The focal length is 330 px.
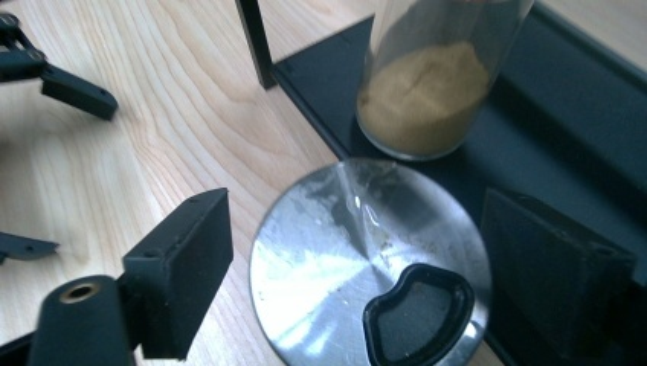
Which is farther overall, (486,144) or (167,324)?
(486,144)

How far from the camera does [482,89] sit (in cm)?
17.7

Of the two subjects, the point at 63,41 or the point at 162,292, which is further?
the point at 63,41

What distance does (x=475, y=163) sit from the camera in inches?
8.72

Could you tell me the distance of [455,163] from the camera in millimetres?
221

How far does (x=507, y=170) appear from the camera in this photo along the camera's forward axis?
0.721 feet

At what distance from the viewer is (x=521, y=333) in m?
0.174

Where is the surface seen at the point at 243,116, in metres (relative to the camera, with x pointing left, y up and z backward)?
(0.062, 0.051, -0.257)

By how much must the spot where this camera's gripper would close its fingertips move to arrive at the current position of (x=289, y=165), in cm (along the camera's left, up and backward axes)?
(3.3, 1.9, -12.4)

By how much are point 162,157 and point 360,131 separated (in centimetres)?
14.5

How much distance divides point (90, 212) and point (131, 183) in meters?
0.032

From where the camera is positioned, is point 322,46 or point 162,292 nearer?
point 162,292

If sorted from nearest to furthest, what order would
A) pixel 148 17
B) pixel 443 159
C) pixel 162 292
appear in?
pixel 162 292 → pixel 443 159 → pixel 148 17

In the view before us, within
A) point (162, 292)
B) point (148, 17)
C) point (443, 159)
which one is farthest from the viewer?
point (148, 17)

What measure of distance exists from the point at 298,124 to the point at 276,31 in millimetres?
106

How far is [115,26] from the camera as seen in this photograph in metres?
0.308

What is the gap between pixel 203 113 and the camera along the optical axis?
259mm

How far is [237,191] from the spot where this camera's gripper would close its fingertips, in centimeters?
13.4

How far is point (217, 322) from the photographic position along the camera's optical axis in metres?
0.190

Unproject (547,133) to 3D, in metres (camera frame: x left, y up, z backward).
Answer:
(-0.157, 0.035, -0.231)

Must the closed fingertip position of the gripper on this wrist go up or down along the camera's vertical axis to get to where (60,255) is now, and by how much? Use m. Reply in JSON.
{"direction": "down", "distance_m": 0.040}

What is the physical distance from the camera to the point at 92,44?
0.298 meters

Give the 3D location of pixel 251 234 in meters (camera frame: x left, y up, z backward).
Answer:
(0.046, -0.033, -0.214)

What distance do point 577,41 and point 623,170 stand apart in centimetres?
11.8

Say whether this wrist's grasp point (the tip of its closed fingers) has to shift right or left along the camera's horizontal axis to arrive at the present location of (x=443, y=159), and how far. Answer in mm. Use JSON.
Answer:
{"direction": "right", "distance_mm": 72}

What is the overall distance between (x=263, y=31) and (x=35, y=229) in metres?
0.205

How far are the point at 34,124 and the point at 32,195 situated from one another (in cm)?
6.6
